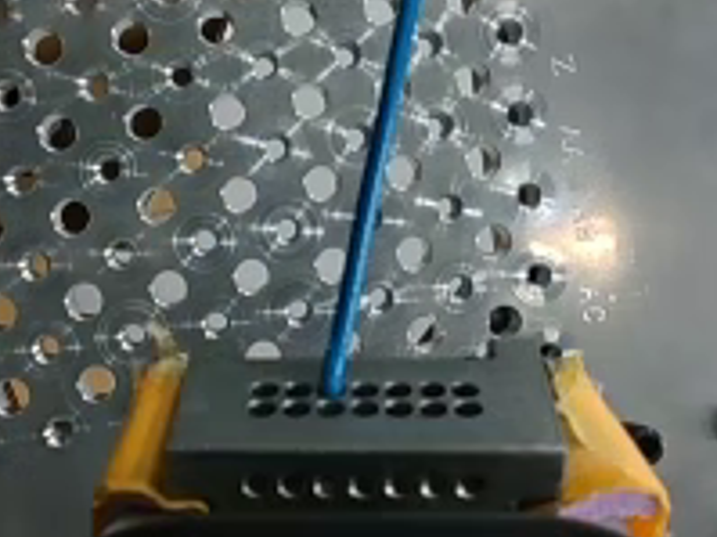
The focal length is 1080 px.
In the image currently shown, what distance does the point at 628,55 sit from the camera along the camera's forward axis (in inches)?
10.52

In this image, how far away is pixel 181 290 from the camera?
0.258 metres

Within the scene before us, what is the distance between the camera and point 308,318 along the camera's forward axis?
0.859ft

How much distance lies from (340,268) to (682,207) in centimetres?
8.7

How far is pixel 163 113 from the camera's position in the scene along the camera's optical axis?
0.836ft

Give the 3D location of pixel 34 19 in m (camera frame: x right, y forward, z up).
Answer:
(-0.075, 0.250, 0.058)

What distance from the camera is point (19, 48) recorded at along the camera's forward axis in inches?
9.85

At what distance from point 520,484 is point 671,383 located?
0.593 feet

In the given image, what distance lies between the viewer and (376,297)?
0.870 ft

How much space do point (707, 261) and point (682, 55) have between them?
5.1 centimetres

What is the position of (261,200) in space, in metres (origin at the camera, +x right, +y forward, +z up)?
(-0.023, 0.259, 0.016)

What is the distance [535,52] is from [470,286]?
2.34 inches

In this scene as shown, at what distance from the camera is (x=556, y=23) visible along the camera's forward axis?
26.5cm

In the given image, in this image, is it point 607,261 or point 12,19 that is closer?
point 12,19

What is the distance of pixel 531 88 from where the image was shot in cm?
26.5

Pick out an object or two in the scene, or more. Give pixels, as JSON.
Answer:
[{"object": "black connector", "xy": [369, 412]}, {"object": "blue cable", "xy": [387, 127]}]
